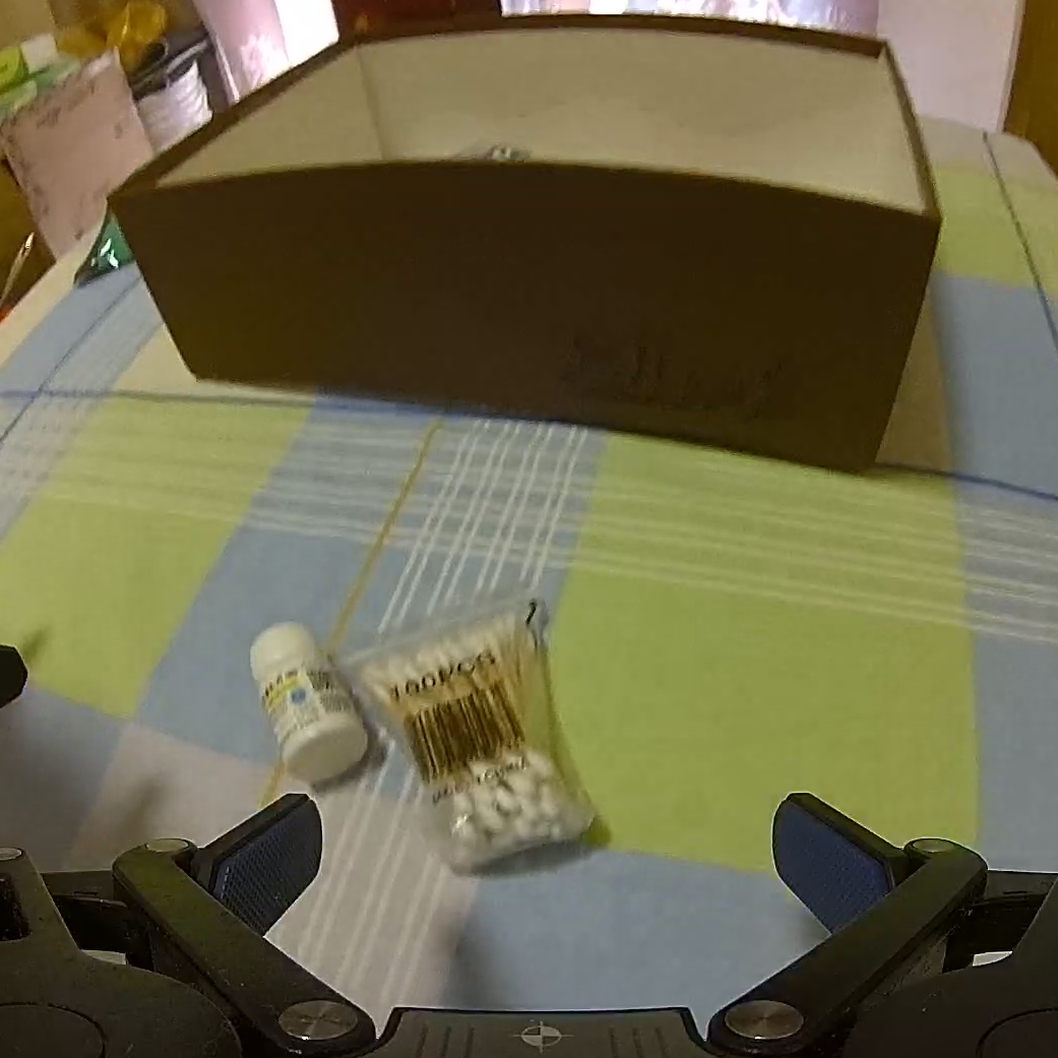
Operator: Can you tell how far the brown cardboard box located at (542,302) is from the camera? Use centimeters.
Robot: 26.2 cm
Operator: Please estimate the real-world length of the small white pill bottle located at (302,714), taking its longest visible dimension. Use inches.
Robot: 2.1 in
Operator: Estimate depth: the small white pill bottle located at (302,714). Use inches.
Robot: 8.6 in
